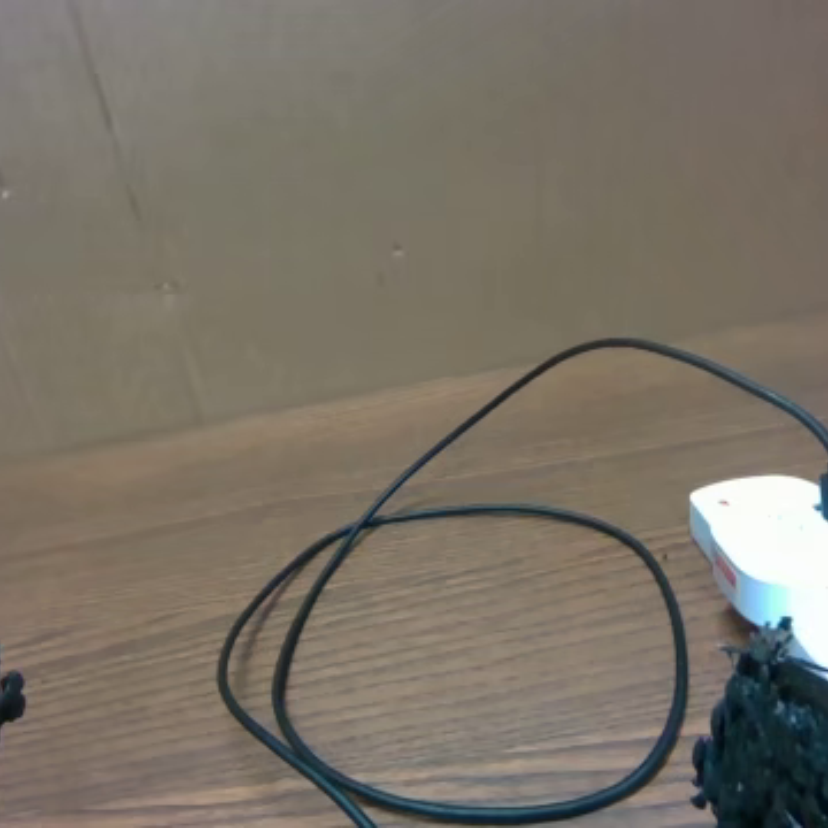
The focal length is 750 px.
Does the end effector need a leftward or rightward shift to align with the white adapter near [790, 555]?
Right.

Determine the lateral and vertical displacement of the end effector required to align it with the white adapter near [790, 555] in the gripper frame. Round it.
Right by 16 centimetres, then down by 10 centimetres.

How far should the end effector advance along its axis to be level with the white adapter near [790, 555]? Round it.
17 centimetres.

